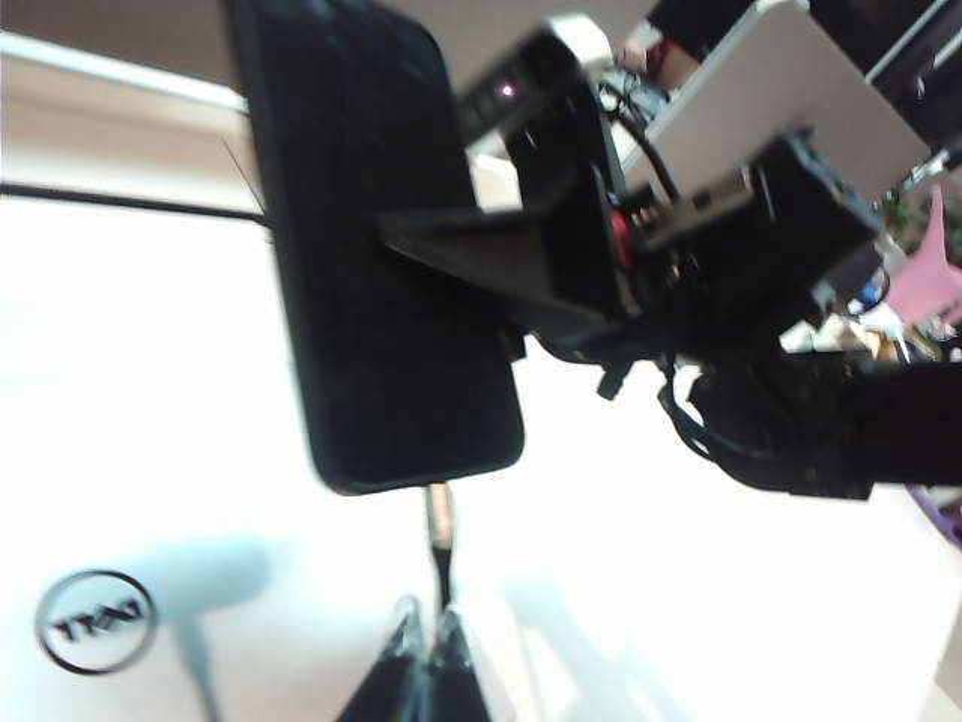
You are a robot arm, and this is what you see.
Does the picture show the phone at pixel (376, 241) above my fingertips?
yes
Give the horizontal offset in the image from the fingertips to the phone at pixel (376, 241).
left by 28 mm
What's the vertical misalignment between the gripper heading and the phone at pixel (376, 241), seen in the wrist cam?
up by 11 mm
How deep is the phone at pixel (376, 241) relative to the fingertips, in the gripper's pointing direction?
133 mm
